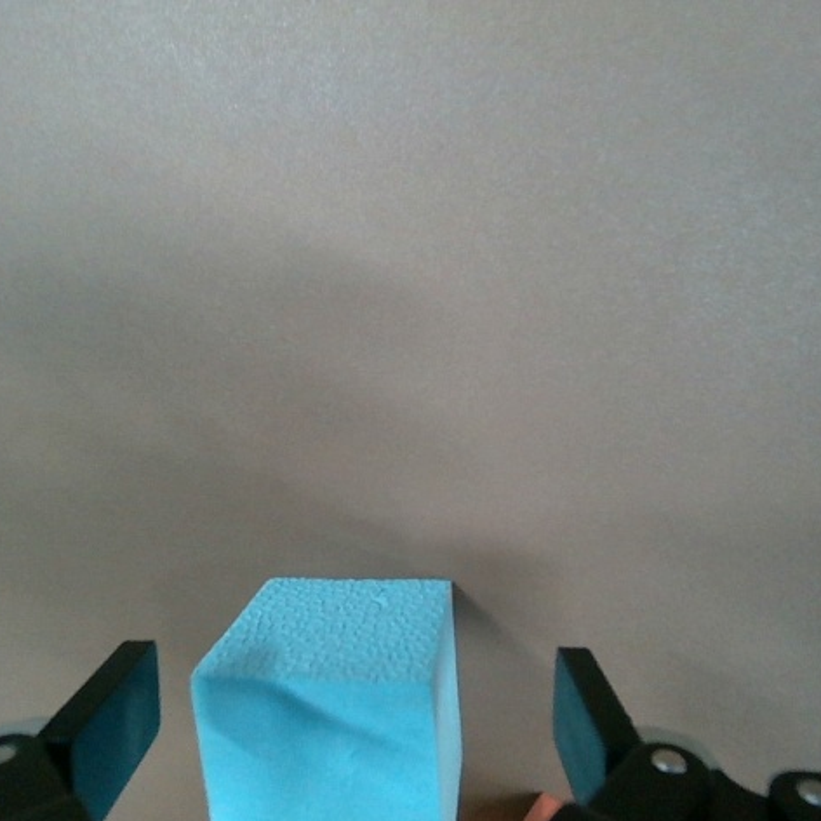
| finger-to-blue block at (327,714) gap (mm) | 13 |
